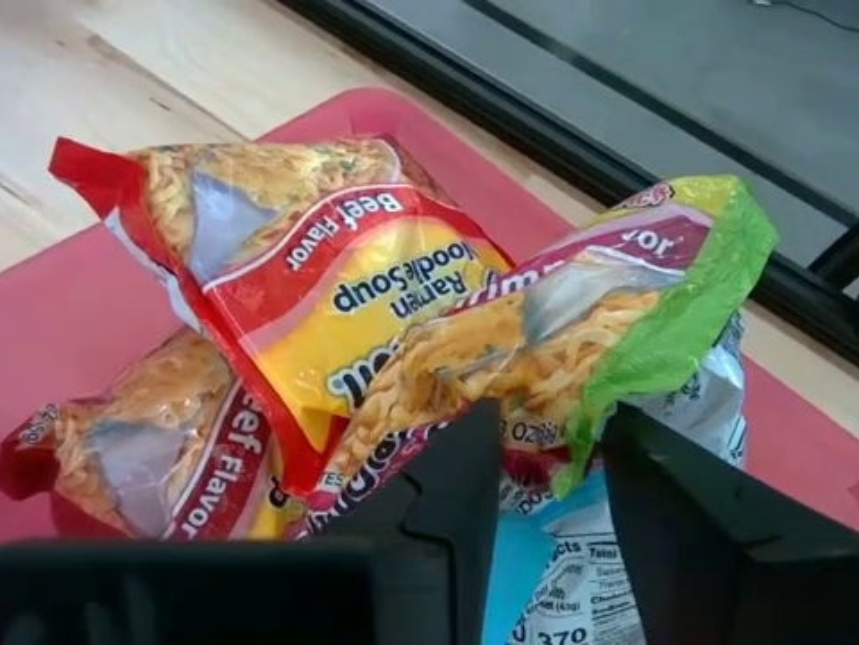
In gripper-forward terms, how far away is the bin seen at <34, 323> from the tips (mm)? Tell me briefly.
65 millimeters or so.
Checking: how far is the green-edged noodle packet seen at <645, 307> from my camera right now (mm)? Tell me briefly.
Estimated at 111 millimeters.
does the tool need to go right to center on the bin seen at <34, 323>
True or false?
false
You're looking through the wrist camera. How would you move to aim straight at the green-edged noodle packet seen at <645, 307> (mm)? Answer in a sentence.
The offset is 17 millimeters to the right and 20 millimeters up.
